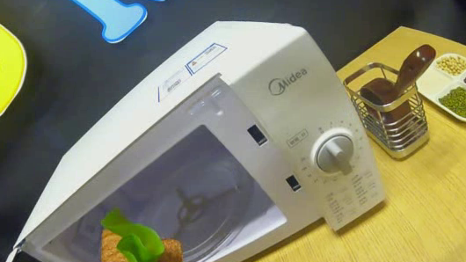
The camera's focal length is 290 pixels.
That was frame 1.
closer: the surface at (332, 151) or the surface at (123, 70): surface at (332, 151)
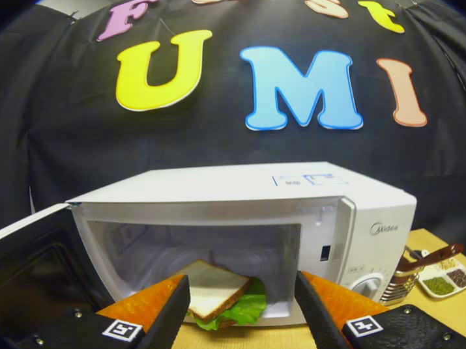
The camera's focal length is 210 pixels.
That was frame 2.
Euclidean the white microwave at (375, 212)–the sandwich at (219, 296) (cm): 22.2
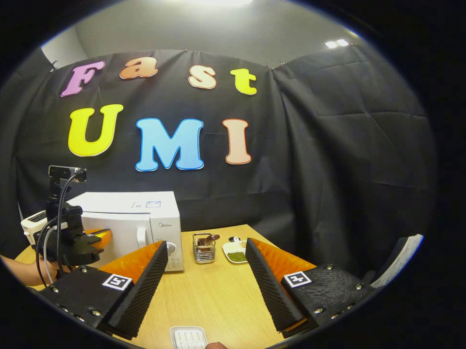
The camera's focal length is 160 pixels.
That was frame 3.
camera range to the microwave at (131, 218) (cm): 31.1
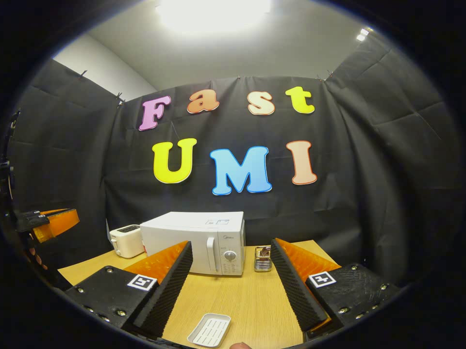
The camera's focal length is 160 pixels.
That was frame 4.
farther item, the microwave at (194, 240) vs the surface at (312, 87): surface at (312, 87)
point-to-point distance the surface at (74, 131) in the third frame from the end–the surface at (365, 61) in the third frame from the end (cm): 101.3
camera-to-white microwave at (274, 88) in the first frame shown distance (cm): 20.1
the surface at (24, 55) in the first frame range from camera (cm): 46.0
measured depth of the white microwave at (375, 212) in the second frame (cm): 14.8
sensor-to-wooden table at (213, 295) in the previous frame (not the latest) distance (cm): 29.2
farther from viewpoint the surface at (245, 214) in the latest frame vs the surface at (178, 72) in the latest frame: surface at (178, 72) in the latest frame
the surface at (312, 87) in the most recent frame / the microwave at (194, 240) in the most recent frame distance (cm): 136.6
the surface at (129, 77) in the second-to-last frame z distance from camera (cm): 57.8
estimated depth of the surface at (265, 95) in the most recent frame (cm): 95.9
